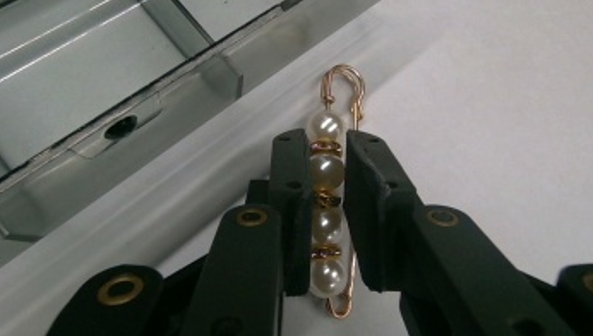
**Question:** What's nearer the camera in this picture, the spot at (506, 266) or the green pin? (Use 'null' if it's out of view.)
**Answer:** null

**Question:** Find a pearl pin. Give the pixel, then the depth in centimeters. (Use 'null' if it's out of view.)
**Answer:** (326, 203), 9.4cm

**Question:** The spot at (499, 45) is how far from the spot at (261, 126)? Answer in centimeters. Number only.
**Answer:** 9.7

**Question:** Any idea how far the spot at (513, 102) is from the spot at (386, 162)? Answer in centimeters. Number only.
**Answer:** 7.9

